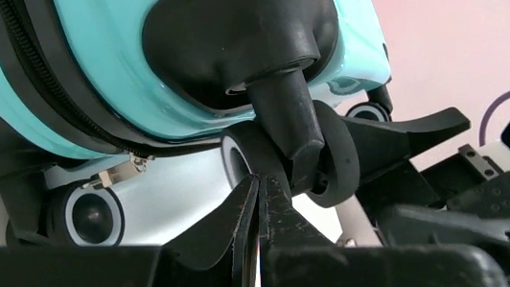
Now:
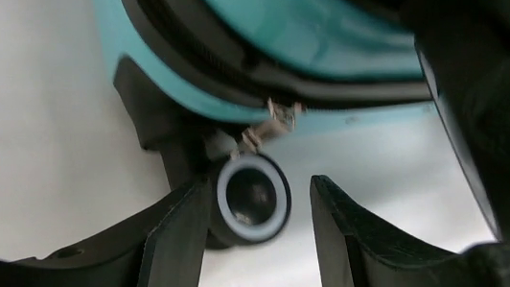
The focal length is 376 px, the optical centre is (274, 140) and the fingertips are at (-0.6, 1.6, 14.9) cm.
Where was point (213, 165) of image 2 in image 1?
[54, 194]
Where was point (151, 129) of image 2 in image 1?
out of view
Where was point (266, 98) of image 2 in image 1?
[128, 151]
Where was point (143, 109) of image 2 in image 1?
out of view
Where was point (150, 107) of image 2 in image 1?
out of view
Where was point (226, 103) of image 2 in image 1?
[79, 146]
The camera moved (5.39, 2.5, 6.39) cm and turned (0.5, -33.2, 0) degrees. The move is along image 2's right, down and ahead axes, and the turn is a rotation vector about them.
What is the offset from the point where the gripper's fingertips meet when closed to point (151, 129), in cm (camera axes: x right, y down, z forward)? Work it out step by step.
Same point in image 1: out of view, so can't triangulate
Depth: about 21.4 cm
Right of the camera = (x - centre x) * depth / focal length = (151 - 274) * 21.4 / 376 = -7.0 cm
Down from the camera = (y - centre y) * depth / focal length = (129 - 140) * 21.4 / 376 = -0.6 cm
From the fingertips = (right, down, depth) - fingertips = (-7.0, -0.6, 21.4) - (-0.6, 1.6, 14.9) = (-6.4, -2.2, 6.5) cm
Between the fingers? no
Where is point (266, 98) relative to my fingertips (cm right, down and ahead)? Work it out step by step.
Same point in image 1: (128, 151)
Lens distortion: small
Without the rotation = (128, 151) rotated by (-0.5, 33.2, 0) degrees = (354, 154)
Shift in x = 354 - 266 = 88 px
Pixels from centre = 354 - 274 = 80 px
Depth = (focal length * move right - pixels from centre * move ahead) / shift = (376 * 5.39 - 80 * 6.39) / 88 = (2026.64 - 511.2) / 88 = 1515.44 / 88 = 17.2 cm
Right of the camera = (x - centre x) * depth / focal length = (266 - 274) * 17.2 / 376 = -0.4 cm
Down from the camera = (y - centre y) * depth / focal length = (98 - 140) * 17.2 / 376 = -1.9 cm
From the fingertips = (right, down, depth) - fingertips = (-0.4, -1.9, 17.2) - (-0.6, 1.6, 14.9) = (0.2, -3.5, 2.3) cm
Between the fingers? no
